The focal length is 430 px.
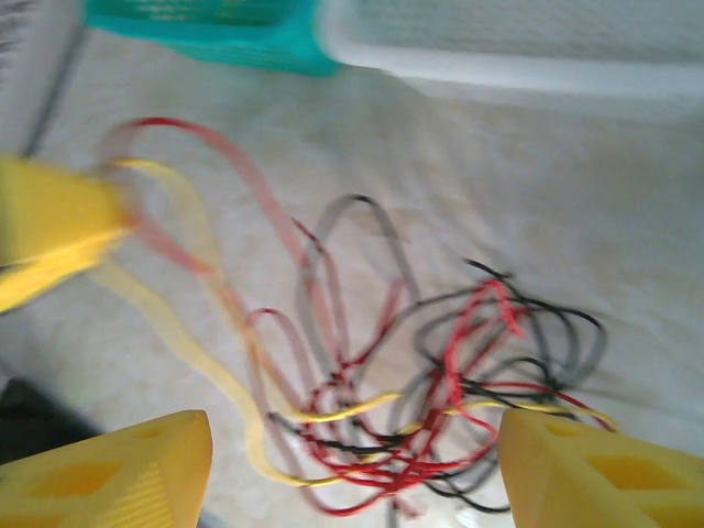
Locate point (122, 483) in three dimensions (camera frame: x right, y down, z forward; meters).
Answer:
(-0.033, 0.031, 0.062)

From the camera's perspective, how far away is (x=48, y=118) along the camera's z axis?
22.71 inches

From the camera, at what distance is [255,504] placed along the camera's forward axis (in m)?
0.34

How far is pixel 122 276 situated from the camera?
45.5 centimetres

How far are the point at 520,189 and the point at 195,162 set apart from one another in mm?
319

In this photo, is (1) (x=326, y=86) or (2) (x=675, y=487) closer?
(2) (x=675, y=487)

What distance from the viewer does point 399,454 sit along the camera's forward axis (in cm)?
29.5

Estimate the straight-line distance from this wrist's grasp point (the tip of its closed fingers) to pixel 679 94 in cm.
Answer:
20.8

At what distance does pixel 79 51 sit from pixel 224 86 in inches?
11.23

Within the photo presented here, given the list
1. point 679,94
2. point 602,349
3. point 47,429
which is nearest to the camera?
point 679,94

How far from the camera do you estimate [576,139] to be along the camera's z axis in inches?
11.87

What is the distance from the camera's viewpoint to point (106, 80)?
53.7 centimetres

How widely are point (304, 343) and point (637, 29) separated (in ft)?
1.09

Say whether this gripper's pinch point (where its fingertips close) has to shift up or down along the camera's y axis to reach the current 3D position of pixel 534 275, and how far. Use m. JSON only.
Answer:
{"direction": "up", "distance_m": 0.031}

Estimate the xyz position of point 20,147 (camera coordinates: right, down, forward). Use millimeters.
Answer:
(-478, -174, 616)

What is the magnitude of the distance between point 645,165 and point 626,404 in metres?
0.15

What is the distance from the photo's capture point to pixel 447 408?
296mm

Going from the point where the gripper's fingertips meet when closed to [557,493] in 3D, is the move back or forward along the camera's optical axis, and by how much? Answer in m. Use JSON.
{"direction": "back", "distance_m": 0.023}

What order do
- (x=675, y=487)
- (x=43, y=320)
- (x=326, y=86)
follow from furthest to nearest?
(x=43, y=320) > (x=326, y=86) > (x=675, y=487)

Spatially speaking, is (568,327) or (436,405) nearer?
(568,327)

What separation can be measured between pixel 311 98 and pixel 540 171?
0.707 feet

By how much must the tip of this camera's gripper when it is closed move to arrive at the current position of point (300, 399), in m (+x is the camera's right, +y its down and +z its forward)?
(-0.042, 0.070, 0.253)

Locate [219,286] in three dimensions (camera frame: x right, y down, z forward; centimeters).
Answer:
(-12.3, 1.7, 40.1)

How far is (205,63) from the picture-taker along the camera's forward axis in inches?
18.48

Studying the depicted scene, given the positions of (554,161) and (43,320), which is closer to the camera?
(554,161)

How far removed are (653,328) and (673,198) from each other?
0.08 metres

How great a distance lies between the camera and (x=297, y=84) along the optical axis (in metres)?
0.41
